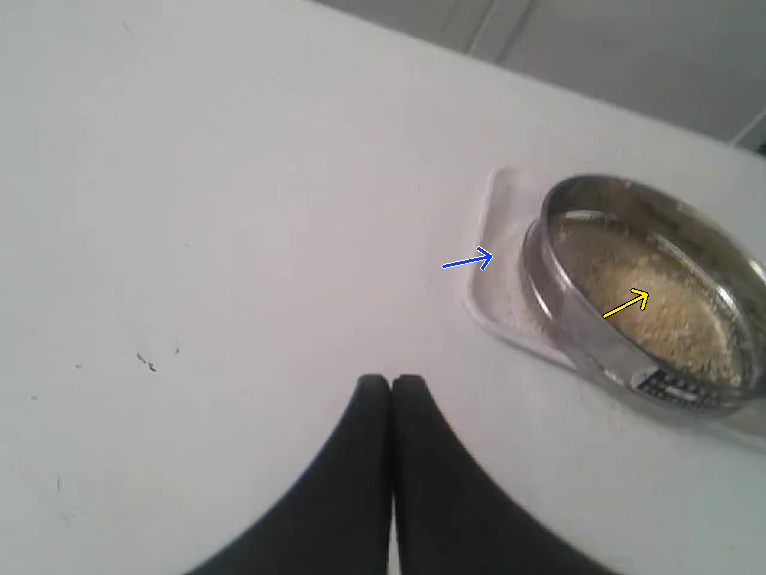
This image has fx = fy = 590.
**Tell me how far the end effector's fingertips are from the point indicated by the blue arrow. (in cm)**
Around 35.4 cm

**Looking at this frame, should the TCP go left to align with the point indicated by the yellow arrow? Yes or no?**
No

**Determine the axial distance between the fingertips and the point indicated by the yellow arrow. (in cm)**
Around 31.6 cm

